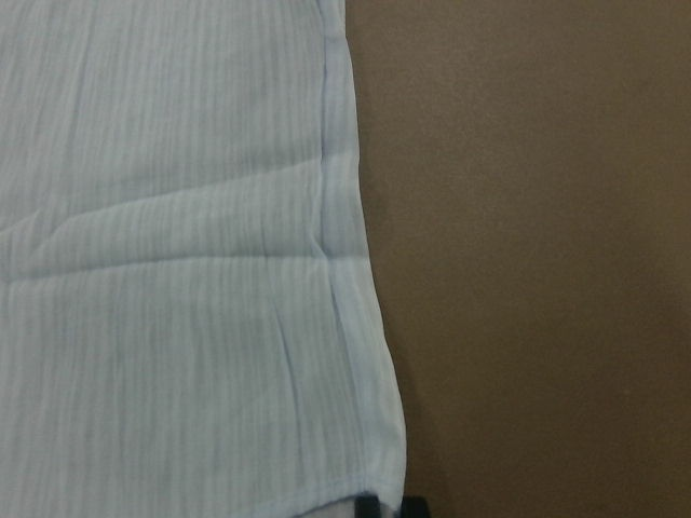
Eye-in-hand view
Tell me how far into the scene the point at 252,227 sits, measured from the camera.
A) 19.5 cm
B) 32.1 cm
A)
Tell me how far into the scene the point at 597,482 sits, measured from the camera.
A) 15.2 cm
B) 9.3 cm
A)
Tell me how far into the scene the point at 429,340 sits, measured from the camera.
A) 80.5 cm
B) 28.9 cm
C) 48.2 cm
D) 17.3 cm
D)
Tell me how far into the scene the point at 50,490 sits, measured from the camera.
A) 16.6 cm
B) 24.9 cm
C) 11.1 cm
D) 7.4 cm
A)
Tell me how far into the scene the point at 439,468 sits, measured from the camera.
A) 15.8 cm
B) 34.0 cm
A)
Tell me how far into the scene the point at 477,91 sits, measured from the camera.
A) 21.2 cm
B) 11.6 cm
A)
